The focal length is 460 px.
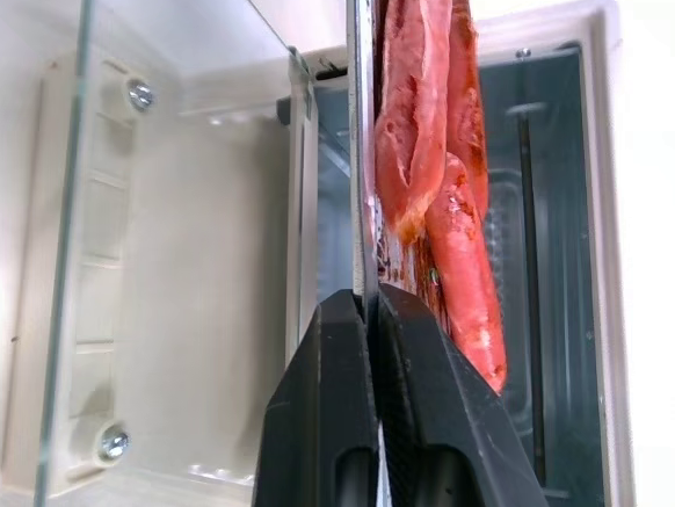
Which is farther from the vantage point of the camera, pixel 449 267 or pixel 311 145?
pixel 311 145

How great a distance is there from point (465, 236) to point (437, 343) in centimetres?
5.8

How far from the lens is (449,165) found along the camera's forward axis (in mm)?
119

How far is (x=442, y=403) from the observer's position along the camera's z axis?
0.201 feet

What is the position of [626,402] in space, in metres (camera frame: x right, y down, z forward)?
(0.126, 0.065, 0.199)

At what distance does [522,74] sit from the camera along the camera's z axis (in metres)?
0.243

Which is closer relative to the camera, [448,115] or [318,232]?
[448,115]

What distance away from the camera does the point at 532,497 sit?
57mm

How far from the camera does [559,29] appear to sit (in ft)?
0.707

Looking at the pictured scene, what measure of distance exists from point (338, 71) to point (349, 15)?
0.598 feet

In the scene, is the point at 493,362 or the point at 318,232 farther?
the point at 318,232

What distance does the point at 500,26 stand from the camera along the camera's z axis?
0.731 feet

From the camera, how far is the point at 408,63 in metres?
0.103

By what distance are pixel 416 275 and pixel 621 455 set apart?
0.507 feet

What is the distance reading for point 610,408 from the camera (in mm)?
202

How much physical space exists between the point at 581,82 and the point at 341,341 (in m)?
0.211

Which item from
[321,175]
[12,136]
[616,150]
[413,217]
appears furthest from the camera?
[321,175]

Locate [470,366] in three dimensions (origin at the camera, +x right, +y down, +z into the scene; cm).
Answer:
(2.0, 1.7, 6.9)

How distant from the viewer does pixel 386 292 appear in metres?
0.083

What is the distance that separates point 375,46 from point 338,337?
6.8 cm

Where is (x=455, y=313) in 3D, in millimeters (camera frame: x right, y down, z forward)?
(32, 17, 127)

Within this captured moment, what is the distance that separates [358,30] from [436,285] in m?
0.067

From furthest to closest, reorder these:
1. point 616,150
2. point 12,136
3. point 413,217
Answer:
point 616,150 > point 12,136 > point 413,217
